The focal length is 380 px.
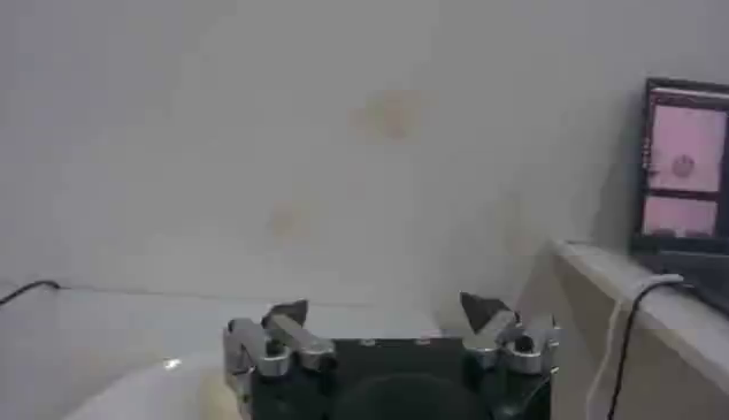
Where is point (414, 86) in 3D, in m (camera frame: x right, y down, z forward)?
(0.076, -0.187, 0.571)

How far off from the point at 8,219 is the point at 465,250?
725 mm

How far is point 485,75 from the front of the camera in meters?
0.578

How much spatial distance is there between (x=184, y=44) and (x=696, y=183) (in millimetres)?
817

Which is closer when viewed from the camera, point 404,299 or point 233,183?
point 233,183

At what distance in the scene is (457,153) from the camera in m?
0.610

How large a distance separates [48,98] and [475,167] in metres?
0.637

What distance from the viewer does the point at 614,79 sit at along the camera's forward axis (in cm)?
60.2

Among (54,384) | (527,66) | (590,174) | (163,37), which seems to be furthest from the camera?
(590,174)

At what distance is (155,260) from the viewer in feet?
1.990

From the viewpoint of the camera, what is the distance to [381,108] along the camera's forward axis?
57.6 centimetres

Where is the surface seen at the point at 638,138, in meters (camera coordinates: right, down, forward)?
(0.475, -0.123, 0.638)

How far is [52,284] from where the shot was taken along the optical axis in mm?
600

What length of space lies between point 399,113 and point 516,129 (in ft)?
0.647

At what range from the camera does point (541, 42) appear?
1.874 feet

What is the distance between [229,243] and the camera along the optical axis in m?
0.612

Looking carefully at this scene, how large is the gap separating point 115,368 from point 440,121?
55.8 centimetres

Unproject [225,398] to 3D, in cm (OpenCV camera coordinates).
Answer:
(-15.4, 21.0, 41.3)

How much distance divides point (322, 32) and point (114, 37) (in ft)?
0.923

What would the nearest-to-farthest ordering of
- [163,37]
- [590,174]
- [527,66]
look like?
[163,37] < [527,66] < [590,174]

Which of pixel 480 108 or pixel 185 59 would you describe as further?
pixel 480 108

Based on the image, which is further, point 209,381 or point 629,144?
point 629,144

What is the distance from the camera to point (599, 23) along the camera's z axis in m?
0.573
